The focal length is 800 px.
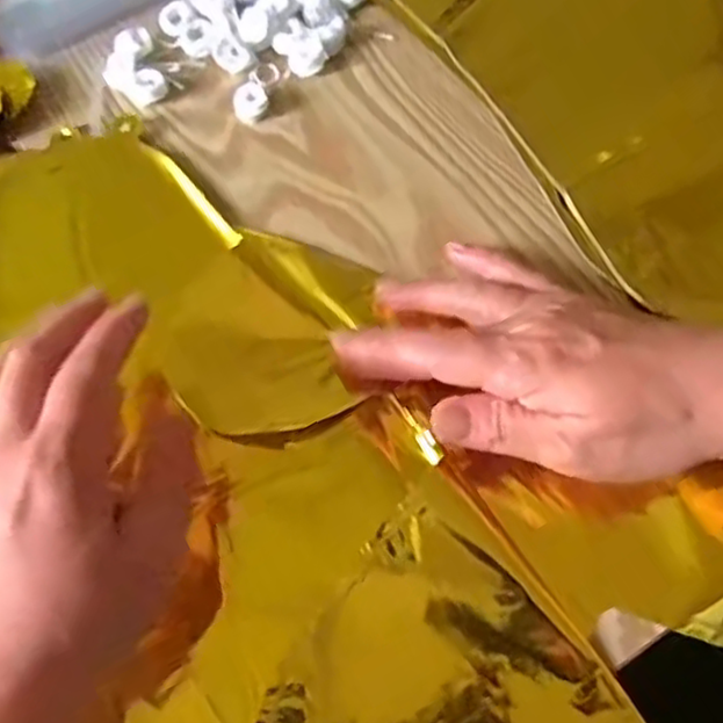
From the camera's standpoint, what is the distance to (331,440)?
0.345 meters

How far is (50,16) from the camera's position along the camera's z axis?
0.463m

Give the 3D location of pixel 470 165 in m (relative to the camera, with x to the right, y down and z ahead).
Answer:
(0.055, -0.099, 0.405)

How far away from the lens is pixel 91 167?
16.18 inches

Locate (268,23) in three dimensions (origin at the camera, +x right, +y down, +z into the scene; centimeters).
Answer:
(-5.1, -18.7, 44.4)

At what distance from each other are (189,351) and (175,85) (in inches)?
6.52

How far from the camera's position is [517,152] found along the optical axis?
1.331 ft

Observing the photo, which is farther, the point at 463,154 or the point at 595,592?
the point at 463,154

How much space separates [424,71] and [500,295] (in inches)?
6.50

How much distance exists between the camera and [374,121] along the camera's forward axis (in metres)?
0.423

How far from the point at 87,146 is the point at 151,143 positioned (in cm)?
3.4

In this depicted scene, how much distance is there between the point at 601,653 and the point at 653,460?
0.075m

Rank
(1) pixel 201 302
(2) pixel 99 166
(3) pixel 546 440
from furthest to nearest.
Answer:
(2) pixel 99 166, (1) pixel 201 302, (3) pixel 546 440

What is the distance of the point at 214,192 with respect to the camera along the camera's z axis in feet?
1.332

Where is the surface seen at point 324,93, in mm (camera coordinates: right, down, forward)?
(-20, -146, 434)

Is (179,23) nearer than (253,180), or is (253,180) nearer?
(253,180)

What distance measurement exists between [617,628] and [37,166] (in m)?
0.350

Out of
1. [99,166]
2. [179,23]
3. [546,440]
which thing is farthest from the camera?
[179,23]

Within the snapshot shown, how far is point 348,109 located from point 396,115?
2.6cm

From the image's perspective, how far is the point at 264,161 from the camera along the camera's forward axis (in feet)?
1.363

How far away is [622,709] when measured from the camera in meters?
0.286

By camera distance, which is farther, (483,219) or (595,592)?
(483,219)

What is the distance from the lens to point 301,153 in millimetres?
416
